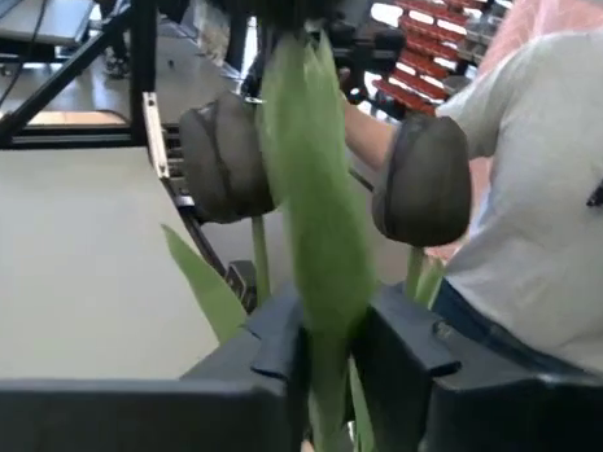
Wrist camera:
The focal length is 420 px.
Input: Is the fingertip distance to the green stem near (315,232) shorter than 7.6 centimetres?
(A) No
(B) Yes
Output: (B)
